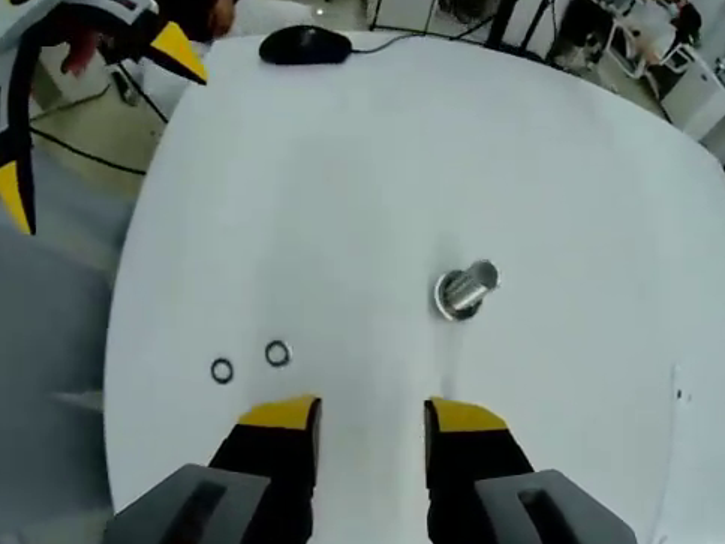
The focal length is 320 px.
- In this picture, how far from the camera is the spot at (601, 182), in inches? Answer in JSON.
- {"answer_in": 11.1}
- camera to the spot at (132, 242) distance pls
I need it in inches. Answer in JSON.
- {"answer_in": 9.0}
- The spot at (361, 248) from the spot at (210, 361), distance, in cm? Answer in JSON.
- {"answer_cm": 14.0}
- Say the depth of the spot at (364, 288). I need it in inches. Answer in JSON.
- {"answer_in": 9.0}
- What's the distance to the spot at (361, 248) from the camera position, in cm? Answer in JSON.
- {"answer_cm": 23.7}
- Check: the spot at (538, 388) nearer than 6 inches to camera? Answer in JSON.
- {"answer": false}
